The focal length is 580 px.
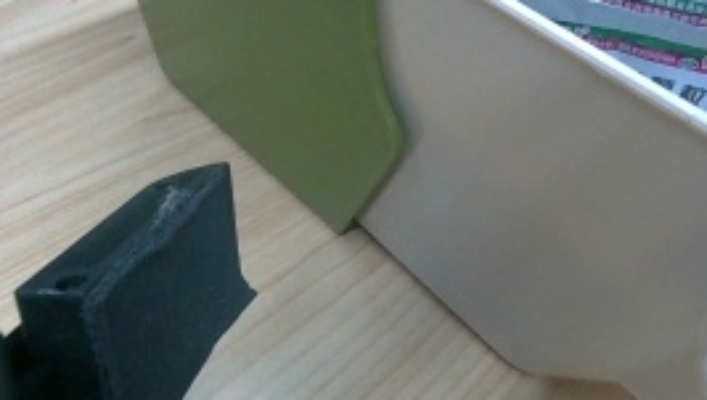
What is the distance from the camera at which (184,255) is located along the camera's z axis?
3.20 inches

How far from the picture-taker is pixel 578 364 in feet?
0.442

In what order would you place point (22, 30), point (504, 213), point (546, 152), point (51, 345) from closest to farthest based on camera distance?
point (51, 345), point (546, 152), point (504, 213), point (22, 30)

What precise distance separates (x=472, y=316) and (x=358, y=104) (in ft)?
0.242

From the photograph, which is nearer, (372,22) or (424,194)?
(372,22)

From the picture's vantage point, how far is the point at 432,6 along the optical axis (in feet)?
0.314

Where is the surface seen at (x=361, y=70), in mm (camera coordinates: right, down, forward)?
(2, -30, 132)

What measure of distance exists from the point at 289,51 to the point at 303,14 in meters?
0.018

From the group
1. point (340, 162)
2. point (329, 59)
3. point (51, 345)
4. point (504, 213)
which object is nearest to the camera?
point (51, 345)

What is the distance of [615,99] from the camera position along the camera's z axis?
75 mm

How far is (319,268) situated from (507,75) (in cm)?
12.0

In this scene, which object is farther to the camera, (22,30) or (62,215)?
(22,30)

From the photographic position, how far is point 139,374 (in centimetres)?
7.3

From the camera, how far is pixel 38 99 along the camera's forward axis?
0.258 meters

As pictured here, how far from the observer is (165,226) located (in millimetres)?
79

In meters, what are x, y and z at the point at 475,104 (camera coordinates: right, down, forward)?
(0.022, -0.017, 0.102)

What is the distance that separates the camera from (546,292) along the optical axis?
0.123 metres

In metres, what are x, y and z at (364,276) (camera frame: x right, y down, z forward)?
(0.004, 0.025, 0.194)

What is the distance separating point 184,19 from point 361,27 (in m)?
0.104

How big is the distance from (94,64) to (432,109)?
20.7 centimetres

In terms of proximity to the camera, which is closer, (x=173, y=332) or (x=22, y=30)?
(x=173, y=332)

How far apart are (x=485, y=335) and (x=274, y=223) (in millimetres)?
84

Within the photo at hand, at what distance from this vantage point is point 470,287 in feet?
0.528
